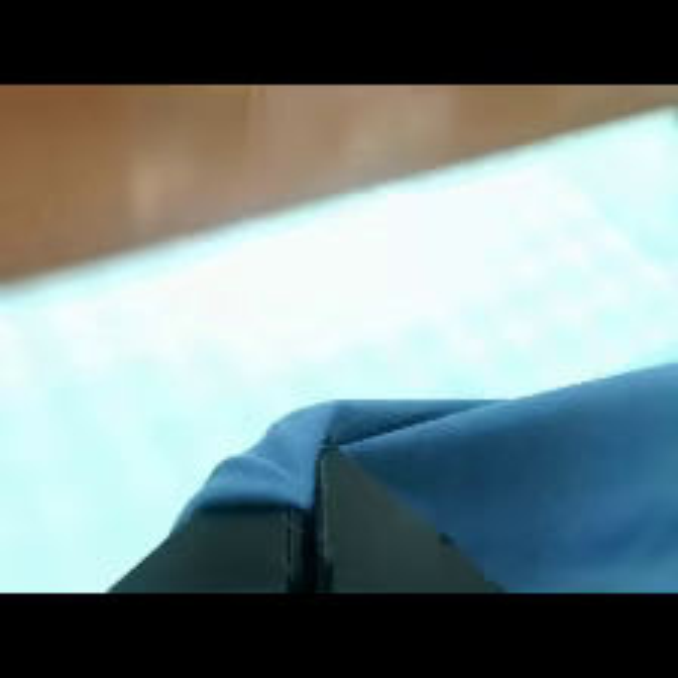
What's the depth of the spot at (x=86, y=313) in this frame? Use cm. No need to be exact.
Approximately 75 centimeters.

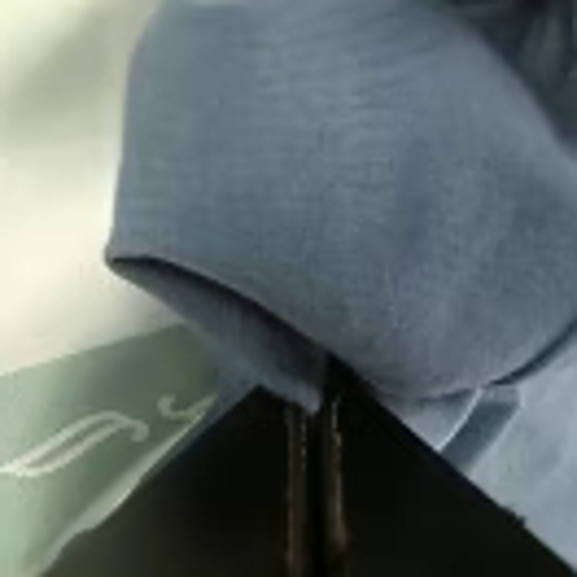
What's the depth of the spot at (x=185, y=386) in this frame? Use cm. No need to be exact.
Approximately 21 centimeters.

